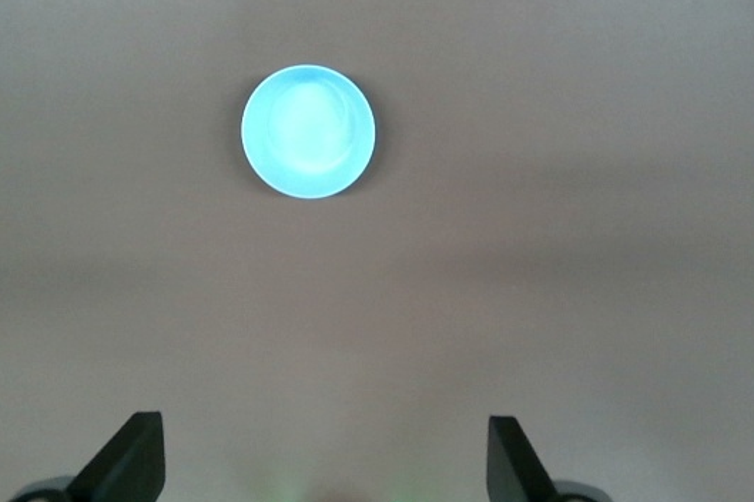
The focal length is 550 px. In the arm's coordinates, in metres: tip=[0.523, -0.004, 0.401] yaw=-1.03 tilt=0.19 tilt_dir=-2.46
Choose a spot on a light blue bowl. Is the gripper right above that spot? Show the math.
Light blue bowl: at (308, 131)
Going straight down, the gripper lands at: (340, 172)
Offset right in the picture ≈ -0.031 m
Offset up in the picture ≈ 0.036 m
Picture right, in the arm's axes = (cos(yaw), sin(yaw)) = (cos(-1.03), sin(-1.03)) = (0.515, -0.857)
Picture up, in the arm's axes = (-sin(yaw), cos(yaw)) = (0.857, 0.515)
Move = offset right × picture right + offset up × picture up = -0.031 × (0.515, -0.857) + 0.036 × (0.857, 0.515) = (0.015, 0.045) m
New position = tip + move = (0.523, -0.004) + (0.015, 0.045) = (0.538, 0.041) m
Distance to move = √(0.015² + 0.045²) = 0.047 m
Lined up (within 0.02 m)? 0.047 ≥ 0.02, so no
